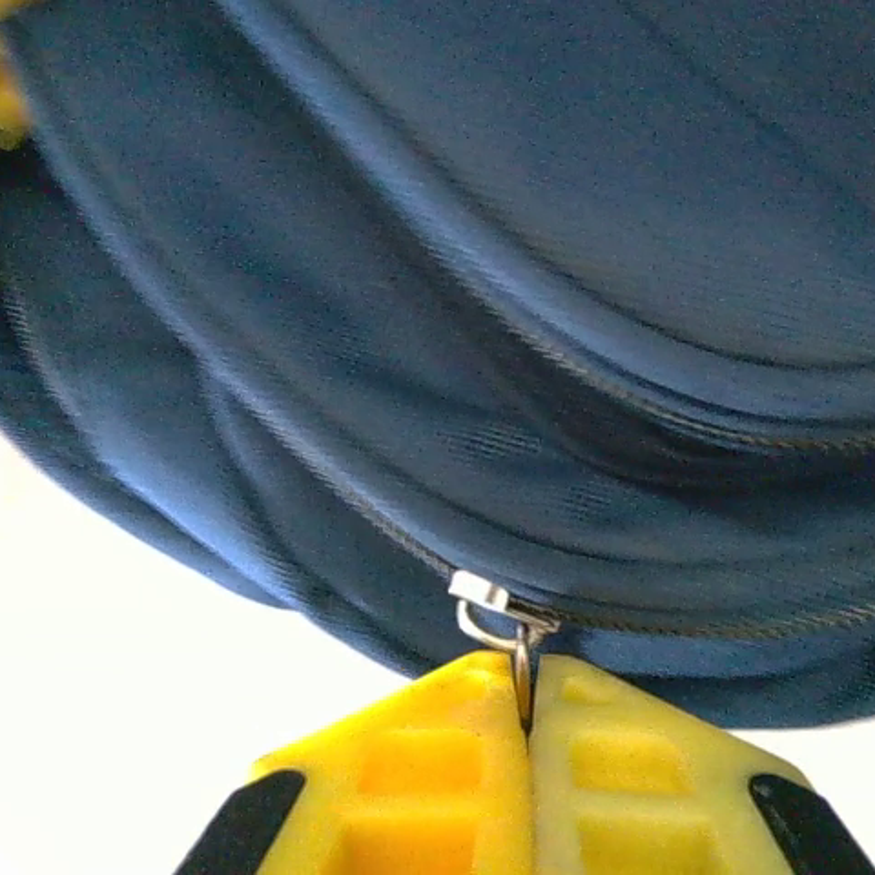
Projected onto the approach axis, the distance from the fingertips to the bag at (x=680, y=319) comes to 2.4 cm.
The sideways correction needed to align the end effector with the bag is 2.0 cm to the right.
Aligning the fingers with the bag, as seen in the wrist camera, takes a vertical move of 4.3 cm up.
